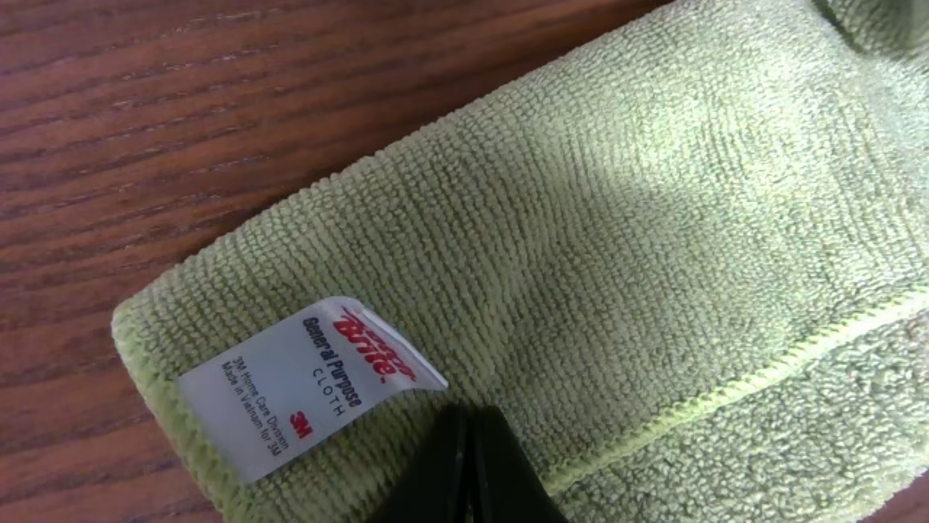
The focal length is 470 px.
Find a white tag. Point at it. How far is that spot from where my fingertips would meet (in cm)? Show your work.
Where the fingertips would meet: at (463, 429), depth ~ 9.5 cm
White tag: at (314, 381), depth ~ 8.7 cm
Forward = object depth - fingertip depth = 8.7 - 9.5 = -0.8 cm
Right of the fingertips ~ -2.7 cm
Down from the fingertips ~ -1.2 cm
Distance = sqrt(forward**2 + right**2 + down**2) = sqrt((-0.8)**2 + (-2.7)**2 + (-1.2)**2) = 3.1 cm
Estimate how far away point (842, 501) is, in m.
0.10
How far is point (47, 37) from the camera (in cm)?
9.8
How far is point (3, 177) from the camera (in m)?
0.10
